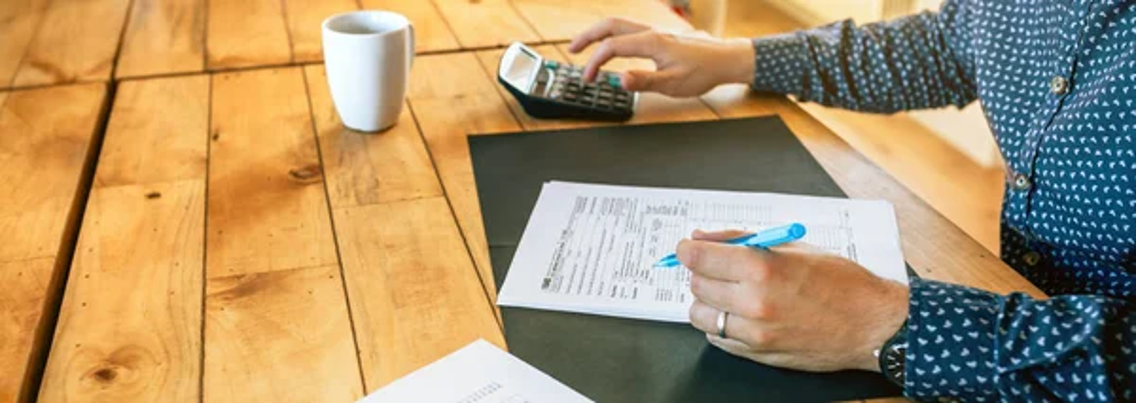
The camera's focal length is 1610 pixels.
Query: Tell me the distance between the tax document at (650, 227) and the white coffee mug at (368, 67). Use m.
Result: 0.305 m
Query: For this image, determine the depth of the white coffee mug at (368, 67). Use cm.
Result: 135.1 cm
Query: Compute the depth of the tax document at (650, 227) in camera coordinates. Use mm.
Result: 1200 mm
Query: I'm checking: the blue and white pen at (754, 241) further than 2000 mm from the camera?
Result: Nope
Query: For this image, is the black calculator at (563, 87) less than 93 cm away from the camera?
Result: Nope
